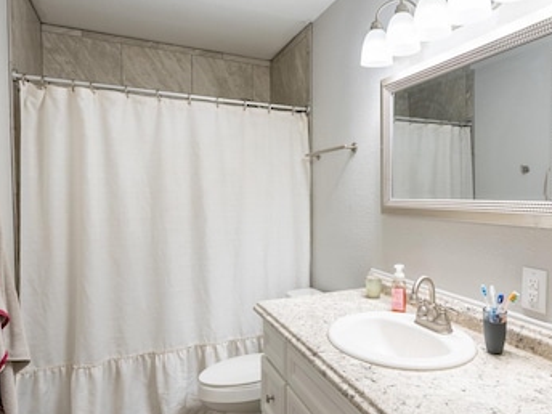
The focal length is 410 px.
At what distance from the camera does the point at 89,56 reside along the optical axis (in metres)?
2.83

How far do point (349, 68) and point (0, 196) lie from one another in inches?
62.8

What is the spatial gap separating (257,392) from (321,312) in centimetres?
67

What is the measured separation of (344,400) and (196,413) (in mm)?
1611

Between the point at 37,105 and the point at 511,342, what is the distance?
223 centimetres

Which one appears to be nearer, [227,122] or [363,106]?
[363,106]

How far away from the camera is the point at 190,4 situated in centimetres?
234

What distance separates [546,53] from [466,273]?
2.32ft

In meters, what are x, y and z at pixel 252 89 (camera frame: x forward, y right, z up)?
(3.16, -0.14, 0.89)

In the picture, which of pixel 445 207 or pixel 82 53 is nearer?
pixel 445 207

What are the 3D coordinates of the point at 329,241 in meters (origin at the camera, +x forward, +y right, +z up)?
(2.30, 0.33, -0.20)

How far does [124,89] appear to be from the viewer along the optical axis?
2.24m

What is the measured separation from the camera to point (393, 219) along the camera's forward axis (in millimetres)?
1702

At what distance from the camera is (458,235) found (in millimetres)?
1326

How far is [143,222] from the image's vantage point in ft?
7.48

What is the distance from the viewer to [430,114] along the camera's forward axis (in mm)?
1452

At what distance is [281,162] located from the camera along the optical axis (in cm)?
250

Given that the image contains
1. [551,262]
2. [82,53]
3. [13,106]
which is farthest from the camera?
[82,53]

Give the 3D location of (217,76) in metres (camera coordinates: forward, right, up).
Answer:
(3.07, -0.38, 0.94)

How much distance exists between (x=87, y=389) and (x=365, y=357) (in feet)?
5.45

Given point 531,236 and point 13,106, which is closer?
point 531,236

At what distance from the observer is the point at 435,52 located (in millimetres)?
1415

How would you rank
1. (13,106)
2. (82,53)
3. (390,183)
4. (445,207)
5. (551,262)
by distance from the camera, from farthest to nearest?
(82,53), (13,106), (390,183), (445,207), (551,262)
